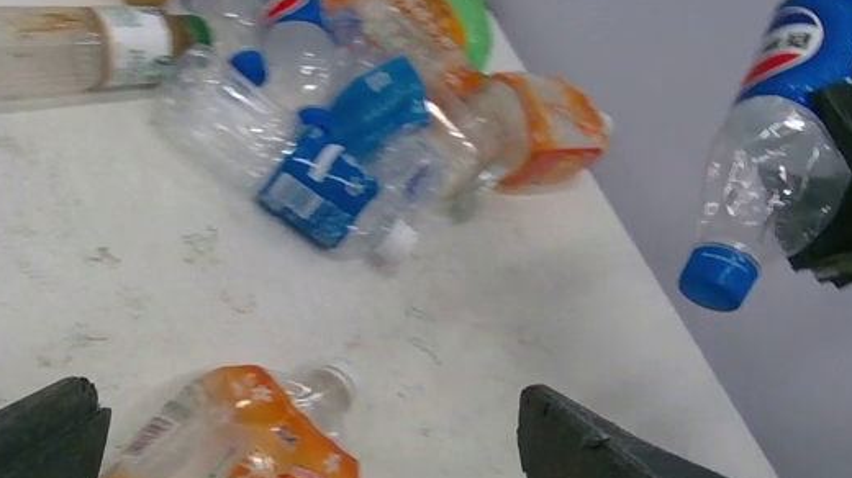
If this image were displayed mirrored, would the Pepsi bottle at pixel x=838, y=28 show up on the right or left half?
left

Treating the image as a 2D array with row 0 at the bottom, is the Pepsi bottle at pixel x=838, y=28 in a higher-numbered row than the blue cap at pixel x=723, y=269?
yes

Cutting away the image from the bottom up, is the blue cap at pixel x=723, y=269 gone before the Pepsi bottle at pixel x=838, y=28?
yes

